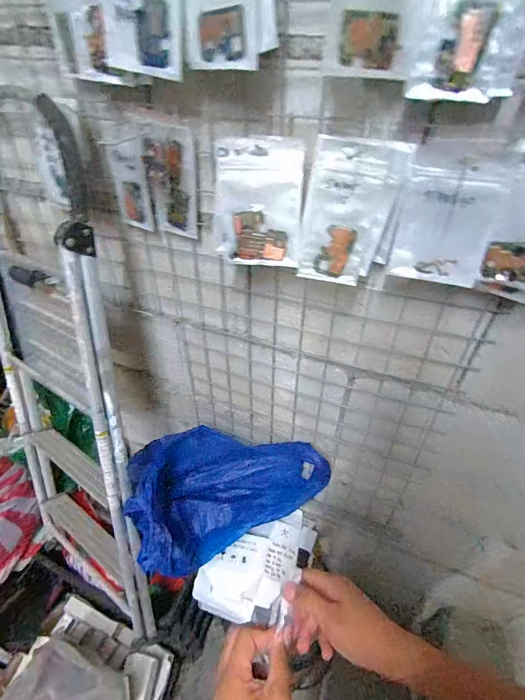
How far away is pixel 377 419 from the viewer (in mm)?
744

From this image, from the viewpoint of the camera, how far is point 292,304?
65.2 cm

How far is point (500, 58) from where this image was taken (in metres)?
0.340

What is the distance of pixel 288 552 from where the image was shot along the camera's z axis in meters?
0.975

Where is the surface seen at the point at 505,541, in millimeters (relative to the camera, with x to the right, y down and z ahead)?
(556, 439, 813)

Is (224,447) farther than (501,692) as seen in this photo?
Yes

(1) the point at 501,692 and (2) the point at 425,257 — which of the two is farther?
(2) the point at 425,257

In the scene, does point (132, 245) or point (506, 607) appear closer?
point (132, 245)

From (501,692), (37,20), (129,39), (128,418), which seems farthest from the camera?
(128,418)

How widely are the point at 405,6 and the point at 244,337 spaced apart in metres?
0.535

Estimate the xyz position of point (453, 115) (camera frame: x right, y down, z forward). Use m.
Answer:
(0.216, -0.264, 0.401)

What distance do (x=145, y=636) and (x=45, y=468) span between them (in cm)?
54.1

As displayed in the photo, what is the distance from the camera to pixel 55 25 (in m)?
0.482

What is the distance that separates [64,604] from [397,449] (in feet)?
4.767

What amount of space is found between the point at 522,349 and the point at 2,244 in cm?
104.1

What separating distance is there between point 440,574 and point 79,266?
1.157 m

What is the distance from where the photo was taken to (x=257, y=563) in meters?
0.944

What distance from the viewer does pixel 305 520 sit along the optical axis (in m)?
1.041

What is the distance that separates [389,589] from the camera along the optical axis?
1.076m

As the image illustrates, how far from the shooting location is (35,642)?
127.9 centimetres

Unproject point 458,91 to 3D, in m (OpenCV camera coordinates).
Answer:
(0.199, -0.263, 0.361)

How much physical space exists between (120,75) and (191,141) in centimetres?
11.5

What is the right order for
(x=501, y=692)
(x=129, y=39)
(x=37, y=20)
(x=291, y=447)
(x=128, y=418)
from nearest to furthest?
(x=501, y=692) < (x=129, y=39) < (x=37, y=20) < (x=291, y=447) < (x=128, y=418)
